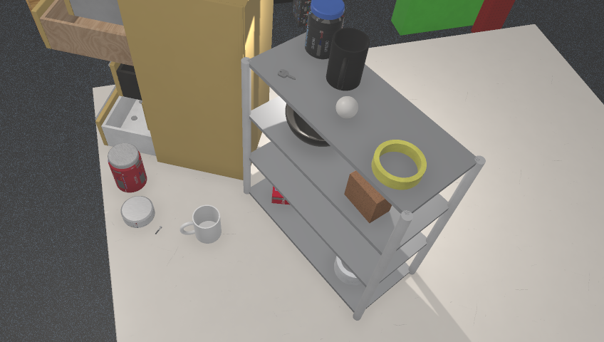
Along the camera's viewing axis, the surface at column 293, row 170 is 1.29 meters out.
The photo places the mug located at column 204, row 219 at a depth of 1.37 meters.
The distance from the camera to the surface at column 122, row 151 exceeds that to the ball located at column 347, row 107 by 0.39 meters.
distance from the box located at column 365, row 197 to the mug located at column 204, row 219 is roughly 0.55 meters
